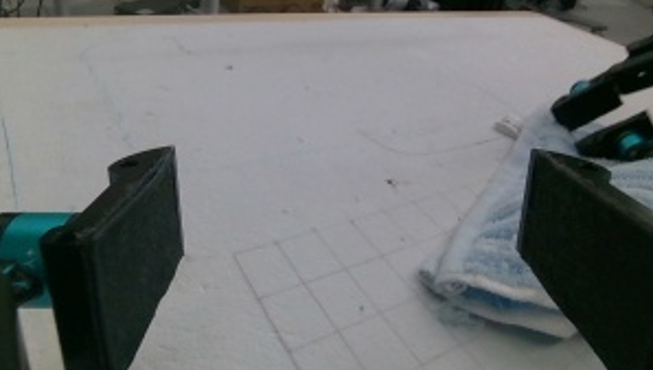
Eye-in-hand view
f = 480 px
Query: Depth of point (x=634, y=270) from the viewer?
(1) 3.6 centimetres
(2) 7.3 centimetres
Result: 2
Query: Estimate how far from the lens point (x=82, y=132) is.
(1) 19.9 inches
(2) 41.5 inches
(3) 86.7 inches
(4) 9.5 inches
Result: 4
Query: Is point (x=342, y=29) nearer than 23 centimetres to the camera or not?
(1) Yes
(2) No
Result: 2
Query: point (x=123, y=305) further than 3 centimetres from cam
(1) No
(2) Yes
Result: 2
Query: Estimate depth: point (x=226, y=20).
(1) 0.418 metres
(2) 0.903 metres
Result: 1
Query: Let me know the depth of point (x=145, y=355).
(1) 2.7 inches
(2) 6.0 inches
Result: 2
